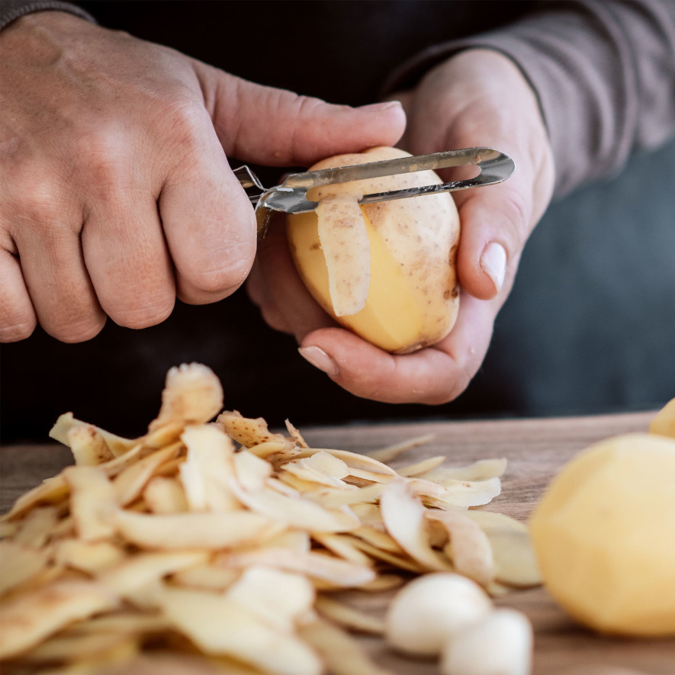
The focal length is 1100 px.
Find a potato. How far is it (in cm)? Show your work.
Position in the image: (380, 255)
Opposite edges: (324, 159), (431, 344)
Span in the image = √((431 − 324)² + (344 − 159)²) = 214 px
Real span ≈ 7.0 cm
Distance from the camera = focal length × real span / span in the image = 1100 × 7.0 / 214 = 36.0 cm
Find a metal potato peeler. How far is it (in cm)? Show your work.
Position in the image: (432, 162)
Opposite edges: (249, 196), (512, 162)
Span in the image = √((512 − 249)² + (196 − 162)²) = 265 px
Real span ≈ 8.5 cm
Distance from the camera = focal length × real span / span in the image = 1100 × 8.5 / 265 = 35.3 cm
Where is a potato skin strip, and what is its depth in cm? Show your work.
Position in the image: (192, 529)
Opposite edges: (117, 529), (279, 528)
Span in the image = √((279 − 117)² + (529 − 528)²) = 162 px
Real span ≈ 3.8 cm
Distance from the camera = focal length × real span / span in the image = 1100 × 3.8 / 162 = 25.8 cm
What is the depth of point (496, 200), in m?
0.38
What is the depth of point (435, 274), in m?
0.36
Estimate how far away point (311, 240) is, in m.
0.37
